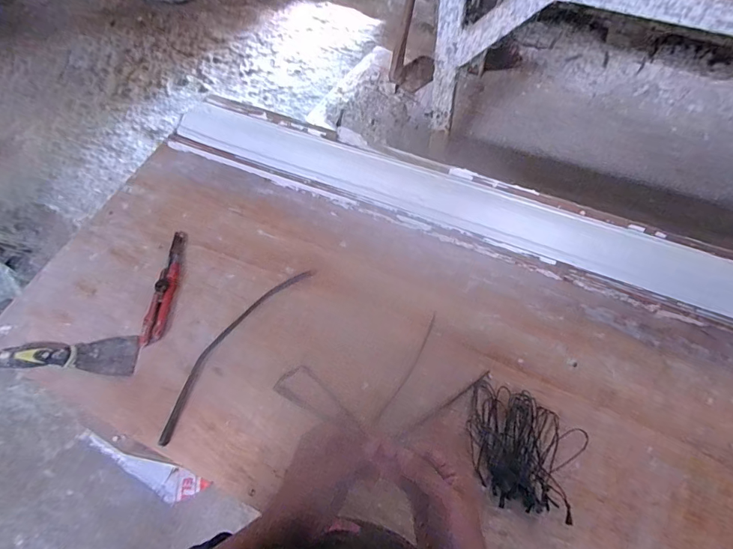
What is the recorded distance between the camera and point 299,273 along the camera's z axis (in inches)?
26.21

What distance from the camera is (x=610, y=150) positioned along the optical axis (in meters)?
1.86

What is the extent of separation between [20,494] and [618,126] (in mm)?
2633

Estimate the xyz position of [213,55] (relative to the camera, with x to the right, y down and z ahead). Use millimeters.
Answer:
(-810, -1155, 2227)

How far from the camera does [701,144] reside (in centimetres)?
183.8

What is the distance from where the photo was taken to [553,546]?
18.78 inches

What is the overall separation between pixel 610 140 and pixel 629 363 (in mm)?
1653

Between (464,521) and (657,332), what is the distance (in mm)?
434

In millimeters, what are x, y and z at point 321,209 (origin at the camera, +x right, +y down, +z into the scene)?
(-76, -110, 717)

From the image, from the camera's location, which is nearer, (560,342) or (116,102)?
(560,342)

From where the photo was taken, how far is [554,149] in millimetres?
1885

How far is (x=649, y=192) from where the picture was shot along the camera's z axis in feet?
5.86

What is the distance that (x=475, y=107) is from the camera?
6.441ft

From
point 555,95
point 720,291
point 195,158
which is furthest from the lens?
point 555,95

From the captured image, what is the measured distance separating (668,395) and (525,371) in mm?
183

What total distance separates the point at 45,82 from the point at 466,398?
2591 mm

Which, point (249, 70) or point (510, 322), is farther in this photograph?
point (249, 70)

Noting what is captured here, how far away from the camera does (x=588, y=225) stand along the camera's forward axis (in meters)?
0.62

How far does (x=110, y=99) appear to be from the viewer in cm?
209.7

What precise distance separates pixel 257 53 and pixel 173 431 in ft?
7.16

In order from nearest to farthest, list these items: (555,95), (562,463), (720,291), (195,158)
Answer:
(562,463), (720,291), (195,158), (555,95)

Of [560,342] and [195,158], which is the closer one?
[560,342]

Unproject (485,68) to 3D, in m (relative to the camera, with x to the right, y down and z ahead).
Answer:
(0.574, -0.997, 2.056)
